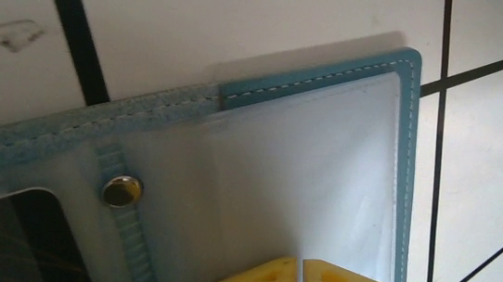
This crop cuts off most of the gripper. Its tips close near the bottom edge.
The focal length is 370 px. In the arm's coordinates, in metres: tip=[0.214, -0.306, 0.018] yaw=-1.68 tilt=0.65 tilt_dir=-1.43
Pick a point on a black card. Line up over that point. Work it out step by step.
Black card: pixel (37, 279)
Spot straight below the gripper: (285, 263)
Gap right in the image ≈ -0.053 m
Gap up in the image ≈ 0.018 m, ignoring height (the point only appears below the landing spot because of the viewpoint)
Image right, in the arm's axes = (cos(yaw), sin(yaw)) = (cos(-1.68), sin(-1.68)) = (-0.109, -0.994)
Image up, in the arm's axes = (-sin(yaw), cos(yaw)) = (0.994, -0.109)
Move = gap right · image right + gap up · image up = -0.053 · (-0.109, -0.994) + 0.018 · (0.994, -0.109) = (0.024, 0.051) m
New position = tip + move = (0.214, -0.306) + (0.024, 0.051) = (0.238, -0.255) m
Distance to move = √(0.024² + 0.051²) = 0.056 m
Lined up already (within 0.02 m)? 0.056 ≥ 0.02, so no
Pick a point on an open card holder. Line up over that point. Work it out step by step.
Open card holder: pixel (315, 83)
Spot straight below the gripper: (285, 263)
Gap right in the image ≈ 0.008 m
Gap up in the image ≈ 0.047 m
Image right, in the arm's axes = (cos(yaw), sin(yaw)) = (cos(-1.68), sin(-1.68)) = (-0.109, -0.994)
Image up, in the arm's axes = (-sin(yaw), cos(yaw)) = (0.994, -0.109)
Move = gap right · image right + gap up · image up = 0.008 · (-0.109, -0.994) + 0.047 · (0.994, -0.109) = (0.046, -0.013) m
New position = tip + move = (0.214, -0.306) + (0.046, -0.013) = (0.260, -0.319) m
Distance to move = √(0.046² + (-0.013)²) = 0.048 m
Lined up already (within 0.02 m)? 0.048 ≥ 0.02, so no
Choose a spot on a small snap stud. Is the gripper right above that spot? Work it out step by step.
Small snap stud: pixel (122, 191)
Spot straight below the gripper: (285, 263)
Gap right in the image ≈ -0.038 m
Gap up in the image ≈ 0.031 m
Image right, in the arm's axes = (cos(yaw), sin(yaw)) = (cos(-1.68), sin(-1.68)) = (-0.109, -0.994)
Image up, in the arm's axes = (-sin(yaw), cos(yaw)) = (0.994, -0.109)
Move = gap right · image right + gap up · image up = -0.038 · (-0.109, -0.994) + 0.031 · (0.994, -0.109) = (0.035, 0.034) m
New position = tip + move = (0.214, -0.306) + (0.035, 0.034) = (0.249, -0.272) m
Distance to move = √(0.035² + 0.034²) = 0.049 m
Lined up (within 0.02 m)? 0.049 ≥ 0.02, so no
